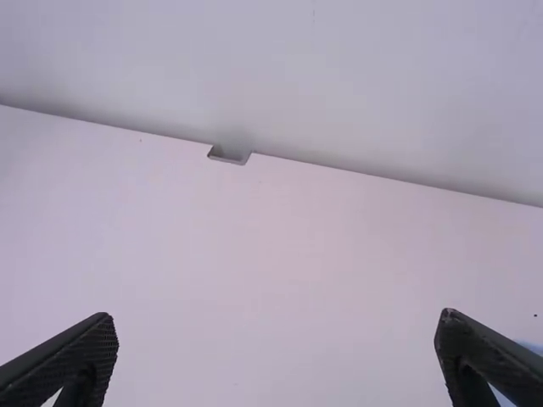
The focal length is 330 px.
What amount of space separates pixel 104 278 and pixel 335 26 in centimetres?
39.3

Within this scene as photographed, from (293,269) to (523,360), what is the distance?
33.3 cm

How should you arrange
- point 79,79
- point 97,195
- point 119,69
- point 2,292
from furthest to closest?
point 79,79
point 119,69
point 97,195
point 2,292

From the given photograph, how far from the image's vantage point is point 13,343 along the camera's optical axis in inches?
13.58

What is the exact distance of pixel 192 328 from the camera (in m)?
0.351

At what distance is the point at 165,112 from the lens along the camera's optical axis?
0.547 m

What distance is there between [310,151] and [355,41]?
0.585ft

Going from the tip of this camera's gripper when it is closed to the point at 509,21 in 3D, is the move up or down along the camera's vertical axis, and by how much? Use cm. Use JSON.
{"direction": "up", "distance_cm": 21.4}

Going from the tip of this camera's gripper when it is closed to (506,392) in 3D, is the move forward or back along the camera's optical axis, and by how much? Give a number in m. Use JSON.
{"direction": "back", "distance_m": 0.028}

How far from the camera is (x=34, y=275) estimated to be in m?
0.396

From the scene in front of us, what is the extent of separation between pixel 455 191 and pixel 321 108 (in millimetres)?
229

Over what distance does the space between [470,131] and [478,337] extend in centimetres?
41.1

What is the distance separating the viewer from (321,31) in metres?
0.377

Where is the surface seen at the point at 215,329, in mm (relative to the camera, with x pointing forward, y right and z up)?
(350, -61, -129)

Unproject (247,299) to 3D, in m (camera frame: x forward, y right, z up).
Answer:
(0.371, -0.028, -0.103)

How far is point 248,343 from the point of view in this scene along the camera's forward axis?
0.340 meters

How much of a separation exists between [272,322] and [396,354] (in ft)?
0.420

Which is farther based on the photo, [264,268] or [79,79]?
[79,79]

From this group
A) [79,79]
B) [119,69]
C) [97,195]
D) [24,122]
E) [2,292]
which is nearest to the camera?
[2,292]

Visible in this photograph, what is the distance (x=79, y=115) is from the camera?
24.42 inches

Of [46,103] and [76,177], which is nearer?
[76,177]

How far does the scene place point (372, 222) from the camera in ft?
1.420

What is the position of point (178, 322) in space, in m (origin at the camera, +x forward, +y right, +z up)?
(0.356, -0.101, -0.124)

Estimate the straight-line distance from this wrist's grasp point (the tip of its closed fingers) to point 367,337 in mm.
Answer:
283

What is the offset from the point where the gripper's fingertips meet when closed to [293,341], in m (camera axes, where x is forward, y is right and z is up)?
(0.246, 0.020, -0.103)

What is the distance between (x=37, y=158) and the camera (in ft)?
1.729
